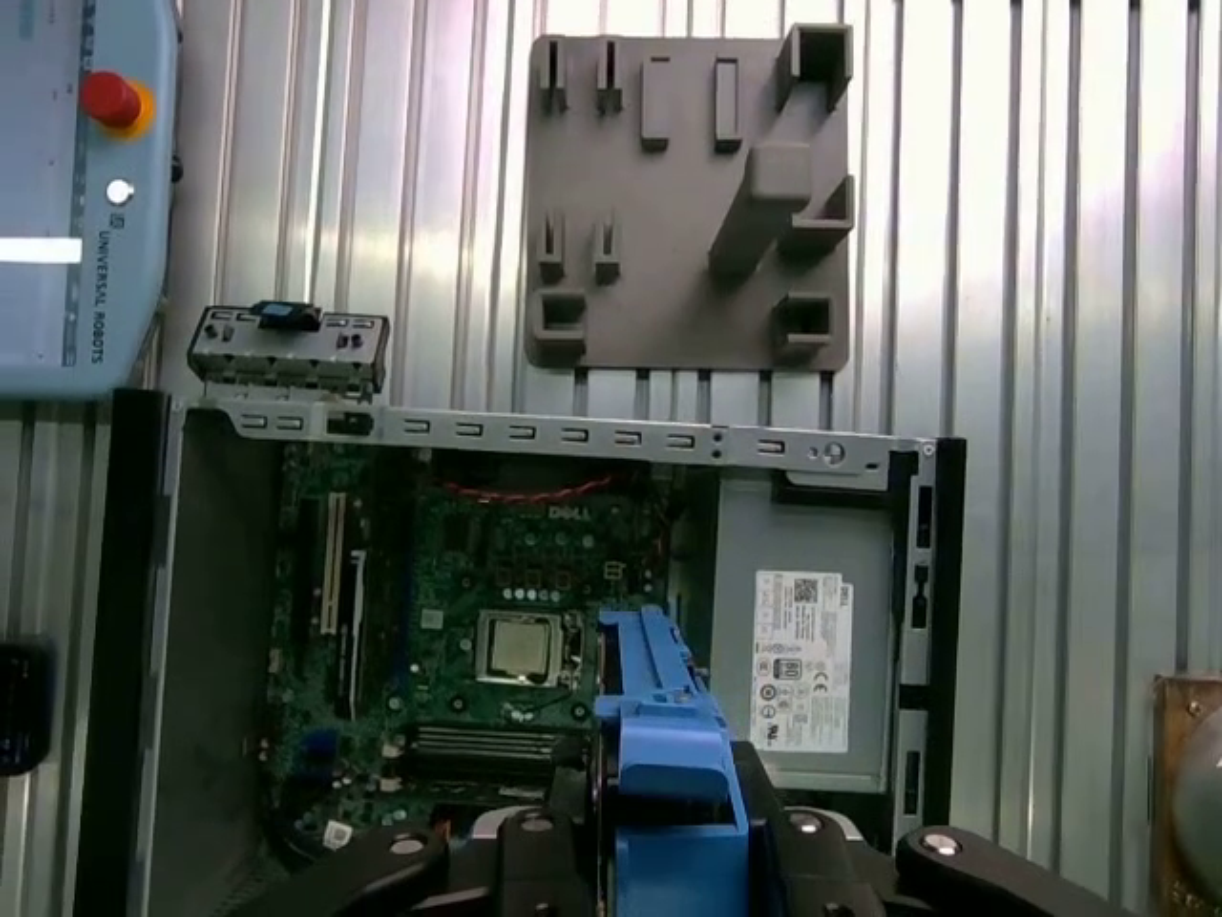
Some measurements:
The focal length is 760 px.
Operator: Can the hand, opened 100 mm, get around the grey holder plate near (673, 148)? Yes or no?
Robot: no
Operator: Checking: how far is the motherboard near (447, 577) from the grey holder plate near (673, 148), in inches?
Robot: 12.1 in
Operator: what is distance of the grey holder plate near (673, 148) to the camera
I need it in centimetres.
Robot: 48.3 cm
